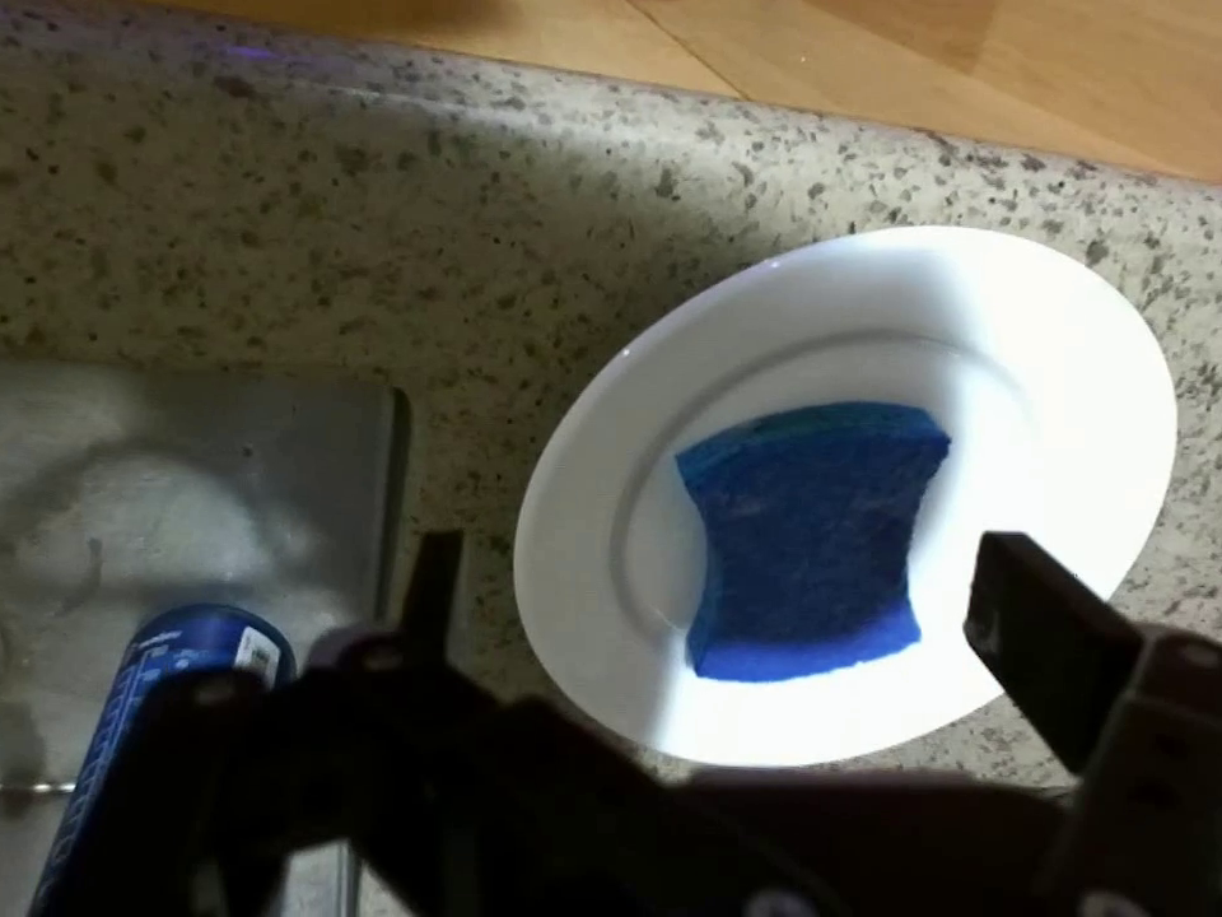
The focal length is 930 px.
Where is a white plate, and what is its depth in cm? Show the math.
Position in the image: (1069, 383)
Endpoints: (536, 652), (1157, 341)
Span in pixels = sqrt((1157 - 536)^2 + (652 - 341)^2) = 695 px
Actual span: about 22.1 cm
Depth = focal length * actual span / span in pixels = 930 * 22.1 / 695 = 29.6 cm
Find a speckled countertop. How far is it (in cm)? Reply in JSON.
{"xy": [140, 242], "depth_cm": 24.3}
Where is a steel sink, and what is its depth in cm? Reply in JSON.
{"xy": [14, 420], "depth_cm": 44.2}
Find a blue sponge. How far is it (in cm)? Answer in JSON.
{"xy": [808, 549], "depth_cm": 32.0}
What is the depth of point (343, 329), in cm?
26.4
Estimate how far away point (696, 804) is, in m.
0.083
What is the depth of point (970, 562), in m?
0.343
